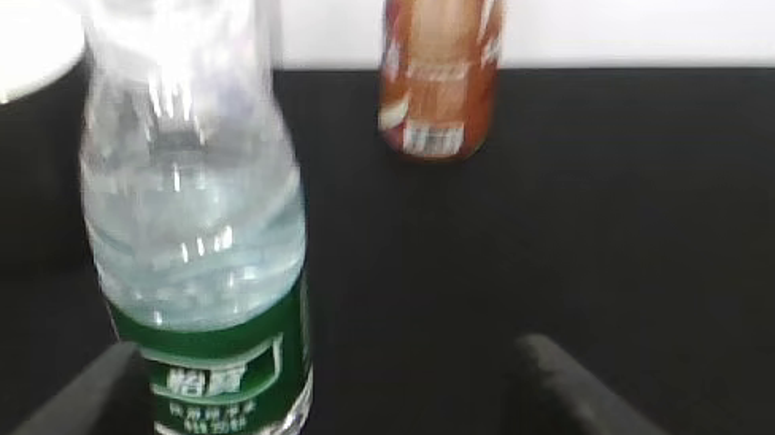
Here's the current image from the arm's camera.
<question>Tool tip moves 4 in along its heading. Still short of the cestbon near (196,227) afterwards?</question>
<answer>nope</answer>
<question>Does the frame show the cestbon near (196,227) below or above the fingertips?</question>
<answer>above</answer>
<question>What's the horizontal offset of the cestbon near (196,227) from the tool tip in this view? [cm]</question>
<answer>left 2.8</answer>
